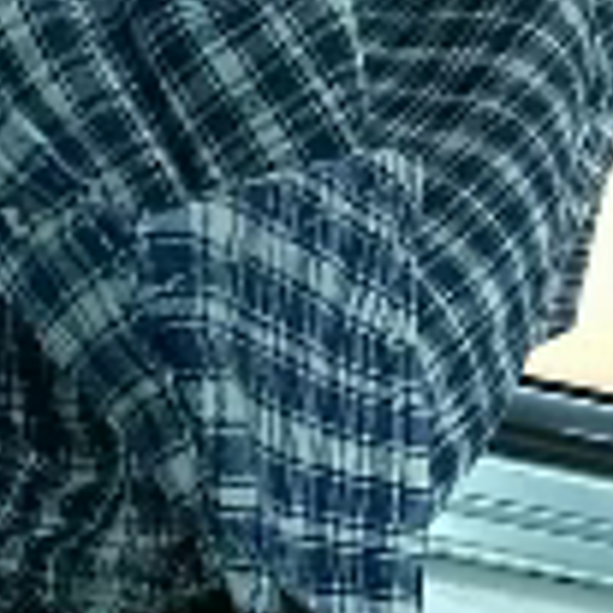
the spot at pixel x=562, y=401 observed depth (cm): 43.3
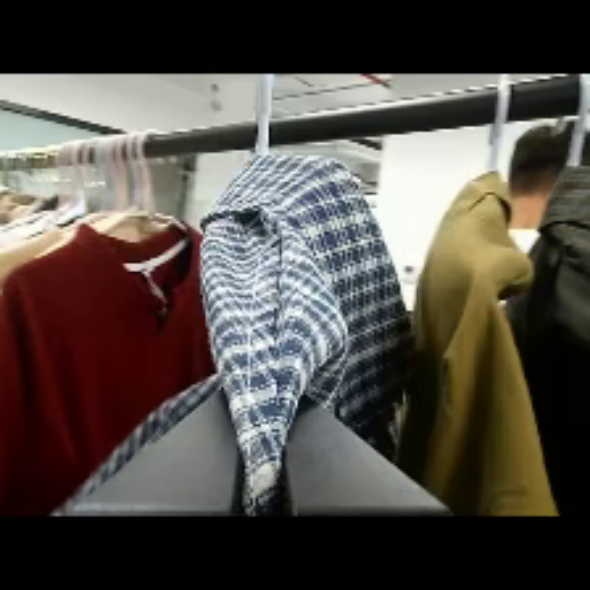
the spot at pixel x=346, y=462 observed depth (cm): 10.8
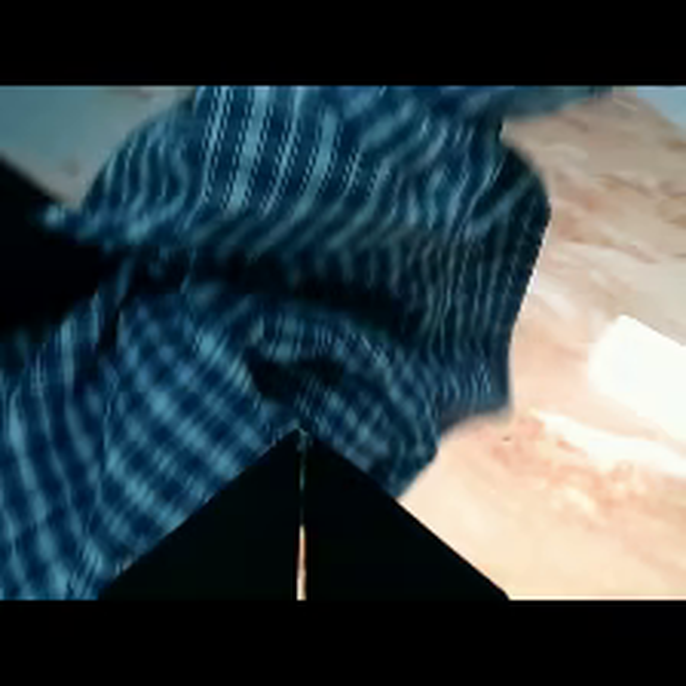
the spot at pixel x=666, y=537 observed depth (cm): 44.8
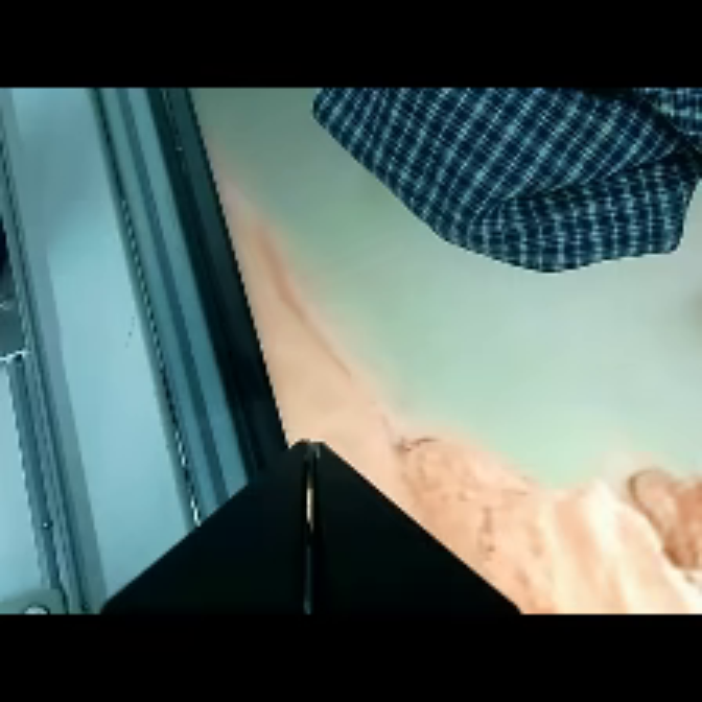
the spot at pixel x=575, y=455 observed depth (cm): 40.0
